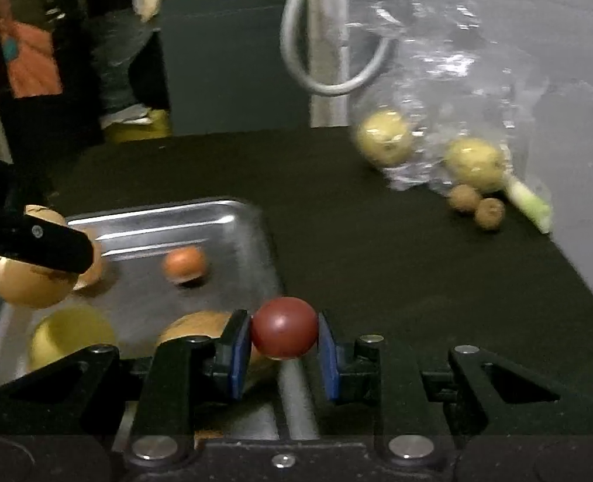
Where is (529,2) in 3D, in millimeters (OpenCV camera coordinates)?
(220, -218, 319)

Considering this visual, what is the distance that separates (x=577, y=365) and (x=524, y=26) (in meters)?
0.30

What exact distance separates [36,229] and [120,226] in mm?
246

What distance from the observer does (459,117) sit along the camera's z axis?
0.38 meters

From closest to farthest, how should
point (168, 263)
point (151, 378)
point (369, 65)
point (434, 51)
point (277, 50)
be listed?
point (151, 378), point (168, 263), point (434, 51), point (369, 65), point (277, 50)

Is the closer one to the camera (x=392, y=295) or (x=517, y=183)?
(x=392, y=295)

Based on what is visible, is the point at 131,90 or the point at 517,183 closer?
the point at 517,183

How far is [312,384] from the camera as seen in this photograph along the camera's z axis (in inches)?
9.77

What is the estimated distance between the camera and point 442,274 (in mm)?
320

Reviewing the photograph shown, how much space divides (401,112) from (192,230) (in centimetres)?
22.7

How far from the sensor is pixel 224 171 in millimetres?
452

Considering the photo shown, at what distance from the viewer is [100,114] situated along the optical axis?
156.9 cm

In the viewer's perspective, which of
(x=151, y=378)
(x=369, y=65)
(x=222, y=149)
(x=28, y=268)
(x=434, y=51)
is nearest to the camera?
(x=151, y=378)

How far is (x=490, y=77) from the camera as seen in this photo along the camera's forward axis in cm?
35.3

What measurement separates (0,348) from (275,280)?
0.20 metres

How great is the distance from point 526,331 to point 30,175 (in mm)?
1057

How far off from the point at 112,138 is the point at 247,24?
2.798ft

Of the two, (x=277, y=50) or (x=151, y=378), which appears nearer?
(x=151, y=378)

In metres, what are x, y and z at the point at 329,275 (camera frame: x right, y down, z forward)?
(0.025, 0.026, 0.326)

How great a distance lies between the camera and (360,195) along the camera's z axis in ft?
1.35

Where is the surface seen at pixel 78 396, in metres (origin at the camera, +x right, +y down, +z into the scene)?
(-0.039, 0.028, 0.068)

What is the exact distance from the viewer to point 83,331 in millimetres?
216

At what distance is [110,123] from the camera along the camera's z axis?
155.9cm
